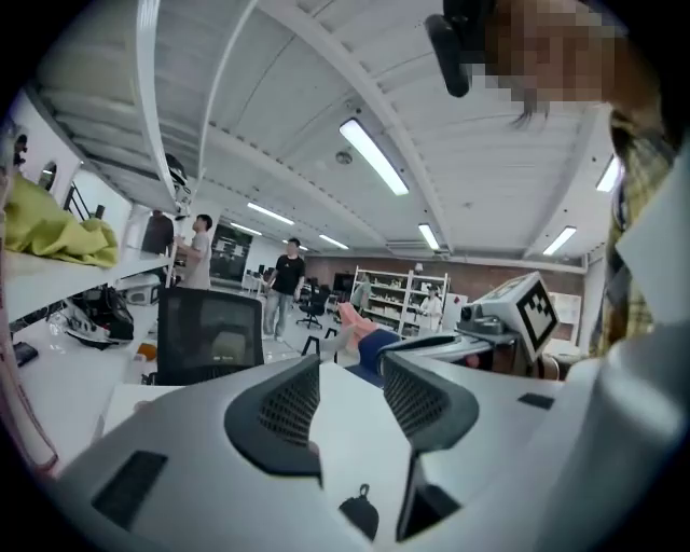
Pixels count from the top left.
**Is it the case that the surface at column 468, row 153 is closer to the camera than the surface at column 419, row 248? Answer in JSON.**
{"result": true}

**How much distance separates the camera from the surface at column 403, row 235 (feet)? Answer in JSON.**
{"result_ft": 13.9}

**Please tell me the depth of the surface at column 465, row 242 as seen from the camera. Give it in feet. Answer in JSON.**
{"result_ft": 11.6}

